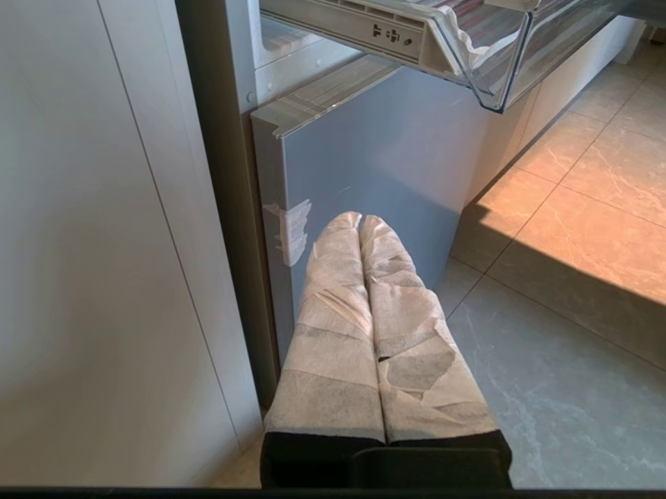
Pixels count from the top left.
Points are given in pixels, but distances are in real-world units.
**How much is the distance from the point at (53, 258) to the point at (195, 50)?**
Just about 23.6 centimetres.

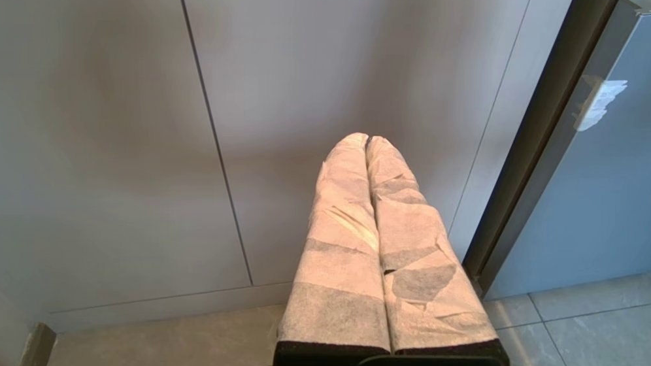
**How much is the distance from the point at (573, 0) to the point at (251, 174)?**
Just about 55.7 centimetres.

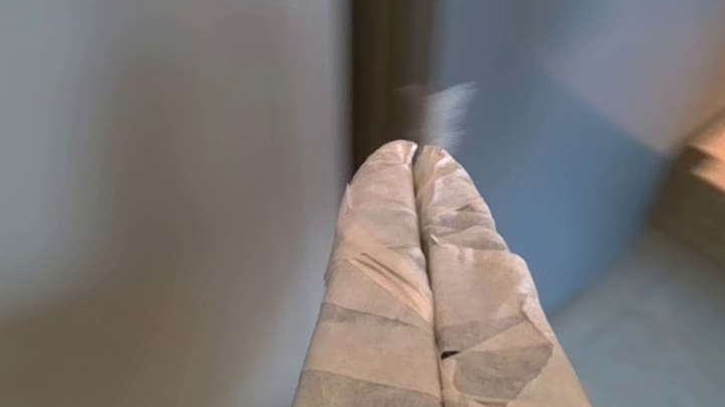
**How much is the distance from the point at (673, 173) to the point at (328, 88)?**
Just about 113.6 centimetres.

